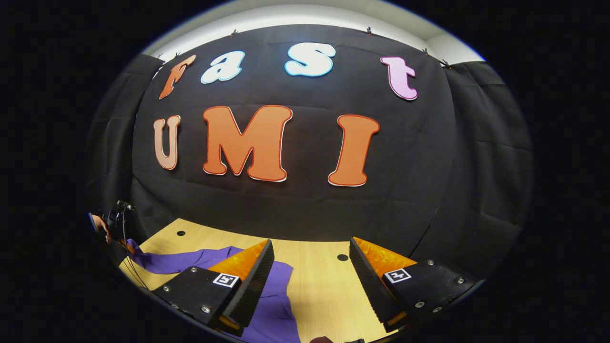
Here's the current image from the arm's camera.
> Figure out whether the table at (324, 290) or point (260, 224) is nearer the camera.
The table at (324, 290) is closest.
> What's the depth of point (289, 99) in this frame (cm)?
Roughly 46.2 cm from the viewpoint.
> Measure point (263, 65) to the table at (324, 290), straight line. (in cm)
Estimated: 97.5 cm.
> Need depth of point (358, 166) from the camera. (in cm)
That's 55.5 cm.
> Which sits further from the lens, point (341, 269) or point (370, 86)?
Point (341, 269) lies farther out.
> Under 30 cm from the camera, point (263, 65)?
Nope
> Camera-to-point (326, 187) range (cm)?
Roughly 59.1 cm.
> How far from point (341, 269) is point (260, 224) (cm)?
Estimated: 44.2 cm.
